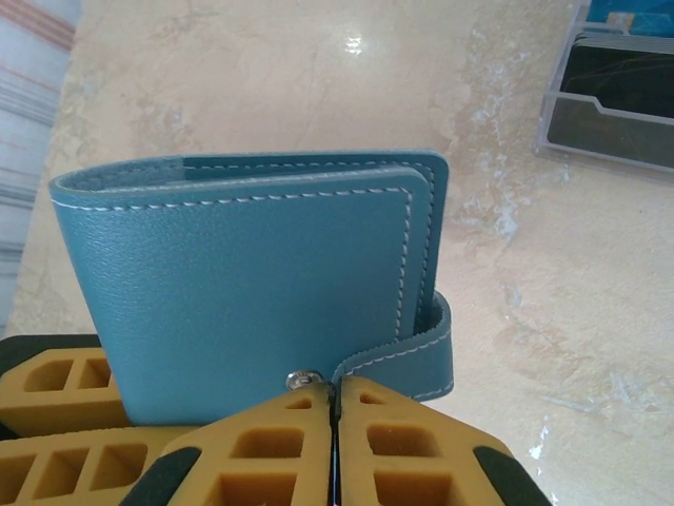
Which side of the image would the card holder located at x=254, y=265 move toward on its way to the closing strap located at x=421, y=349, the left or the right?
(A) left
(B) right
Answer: (B) right
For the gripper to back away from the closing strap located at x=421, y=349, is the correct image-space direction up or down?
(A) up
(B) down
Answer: (B) down
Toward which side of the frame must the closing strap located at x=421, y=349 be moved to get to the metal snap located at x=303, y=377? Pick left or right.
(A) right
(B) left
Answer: (B) left
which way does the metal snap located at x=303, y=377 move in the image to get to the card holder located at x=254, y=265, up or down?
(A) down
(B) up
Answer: (B) up
